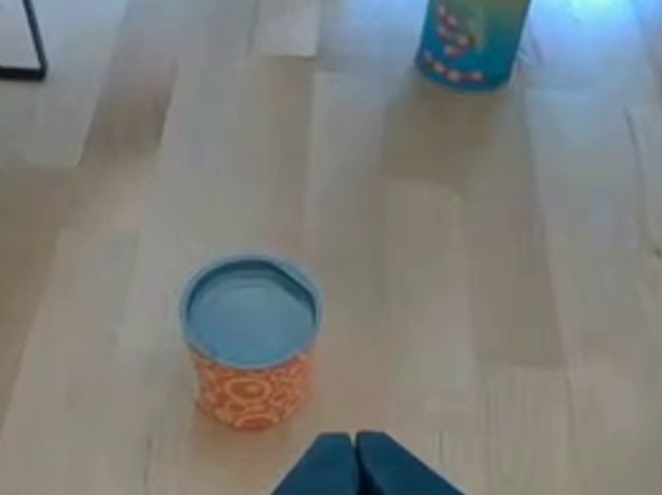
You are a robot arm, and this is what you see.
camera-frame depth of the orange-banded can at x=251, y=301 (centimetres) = 38.8
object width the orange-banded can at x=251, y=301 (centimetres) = 5.6
